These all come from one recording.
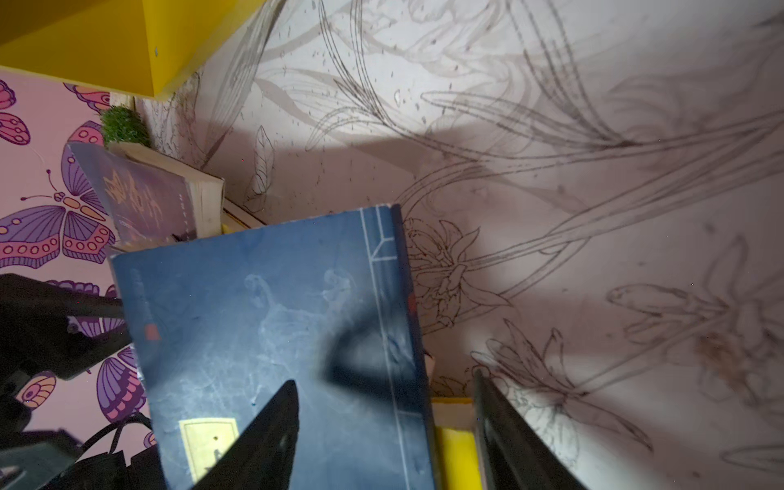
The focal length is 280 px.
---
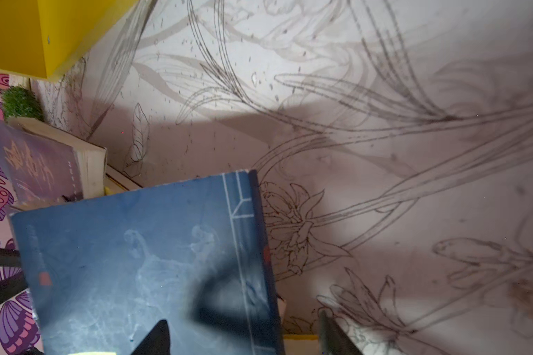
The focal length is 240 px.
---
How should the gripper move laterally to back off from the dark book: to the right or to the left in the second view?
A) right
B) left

A) right

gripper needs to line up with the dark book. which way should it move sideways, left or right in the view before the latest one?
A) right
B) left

B) left

